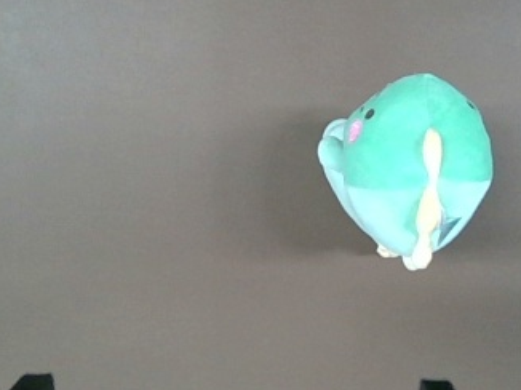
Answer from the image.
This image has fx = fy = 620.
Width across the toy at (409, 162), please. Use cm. 11.6 centimeters
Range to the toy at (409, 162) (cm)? 39.7 centimeters
